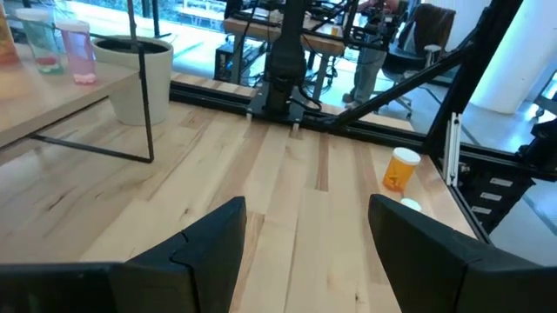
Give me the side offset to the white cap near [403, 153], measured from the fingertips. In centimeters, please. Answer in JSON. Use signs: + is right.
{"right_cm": 19.6}
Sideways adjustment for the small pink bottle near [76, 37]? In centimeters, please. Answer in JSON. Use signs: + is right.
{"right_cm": -21.8}
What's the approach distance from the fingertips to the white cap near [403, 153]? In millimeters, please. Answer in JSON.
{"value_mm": 357}
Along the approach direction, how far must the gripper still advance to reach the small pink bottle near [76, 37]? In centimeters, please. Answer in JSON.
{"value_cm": 21.0}
